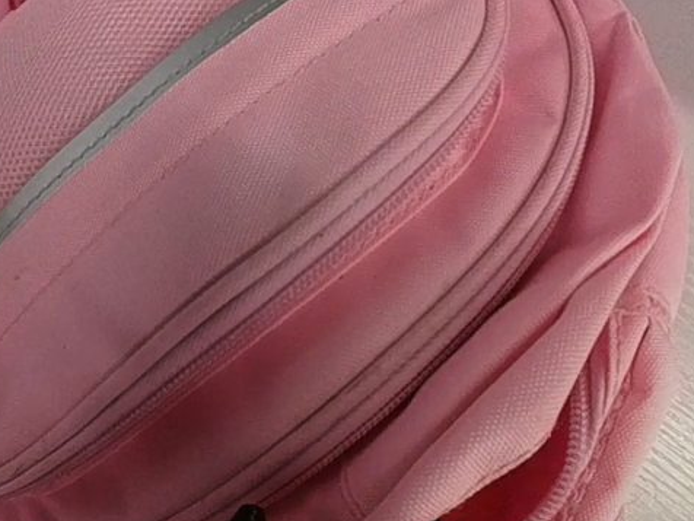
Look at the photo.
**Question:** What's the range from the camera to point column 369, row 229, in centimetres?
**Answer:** Approximately 9.7 centimetres.

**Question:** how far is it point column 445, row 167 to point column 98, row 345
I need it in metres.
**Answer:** 0.080 metres or so.

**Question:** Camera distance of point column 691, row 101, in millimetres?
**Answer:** The depth is 150 millimetres.

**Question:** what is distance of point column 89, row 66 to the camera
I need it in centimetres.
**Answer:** Around 11.3 centimetres.

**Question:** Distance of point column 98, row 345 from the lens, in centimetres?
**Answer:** 9.3 centimetres.

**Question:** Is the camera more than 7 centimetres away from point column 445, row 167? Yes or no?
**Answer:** yes

